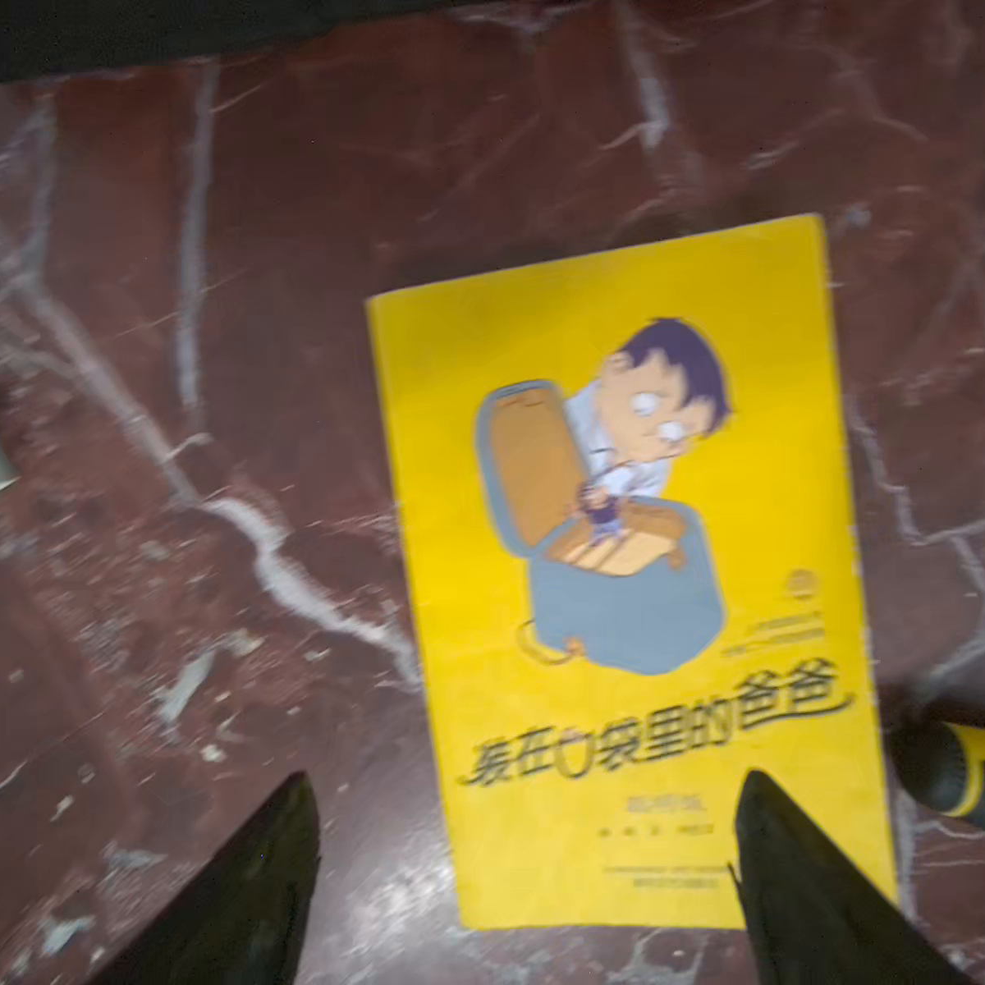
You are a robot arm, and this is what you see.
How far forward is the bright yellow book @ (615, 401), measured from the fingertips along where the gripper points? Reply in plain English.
Looking down the gripper's axis, the fingertips are behind the bright yellow book by 110mm.
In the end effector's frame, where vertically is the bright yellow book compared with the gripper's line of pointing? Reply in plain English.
From the hand camera's perspective, the bright yellow book is offset from the gripper centerline by 30mm up.
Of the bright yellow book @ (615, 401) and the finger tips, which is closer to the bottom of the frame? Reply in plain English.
The finger tips are closer to the bottom edge than the bright yellow book @ (615, 401).
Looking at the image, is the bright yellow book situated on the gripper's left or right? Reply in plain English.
To center on the bright yellow book, the arm must translate right.
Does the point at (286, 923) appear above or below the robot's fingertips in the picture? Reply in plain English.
The point at (286, 923) appears below the robot's fingertips in the picture.
